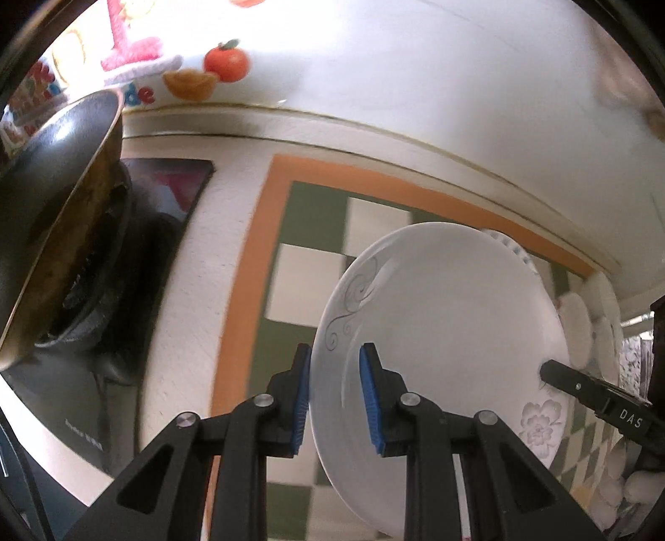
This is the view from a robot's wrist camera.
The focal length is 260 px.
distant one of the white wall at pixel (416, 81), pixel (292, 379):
the white wall at pixel (416, 81)
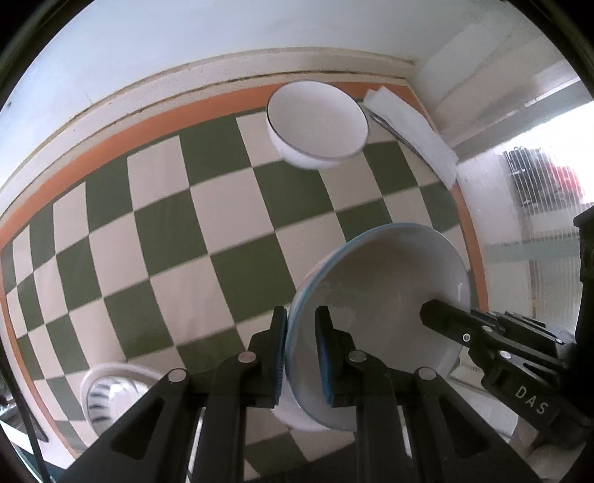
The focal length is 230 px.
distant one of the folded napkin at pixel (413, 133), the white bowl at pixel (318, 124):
the folded napkin
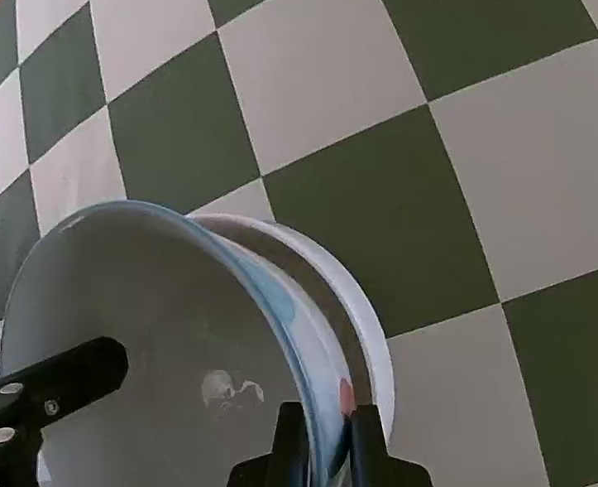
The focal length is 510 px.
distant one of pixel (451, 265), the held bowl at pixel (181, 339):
pixel (451, 265)
